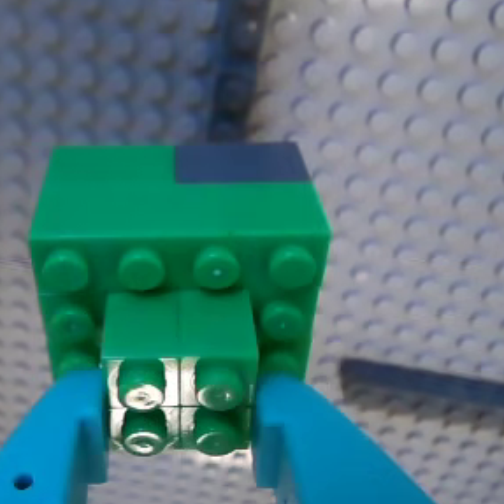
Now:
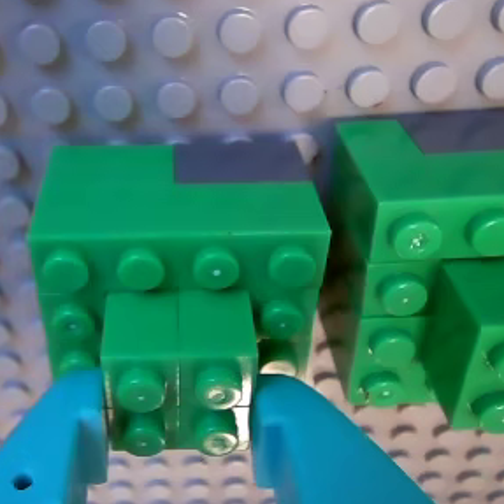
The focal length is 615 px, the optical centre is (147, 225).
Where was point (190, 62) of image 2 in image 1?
out of view
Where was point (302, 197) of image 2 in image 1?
on the gripper
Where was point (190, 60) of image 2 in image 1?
out of view
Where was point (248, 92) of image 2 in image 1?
out of view
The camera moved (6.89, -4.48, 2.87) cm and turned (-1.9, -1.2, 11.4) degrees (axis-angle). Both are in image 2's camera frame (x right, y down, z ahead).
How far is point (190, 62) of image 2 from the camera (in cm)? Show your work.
In image 1: out of view, so can't triangulate
Estimated depth: about 7.3 cm
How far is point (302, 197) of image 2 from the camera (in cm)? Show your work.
In image 1: it moves with the camera, so can't triangulate
Estimated depth: about 6.6 cm
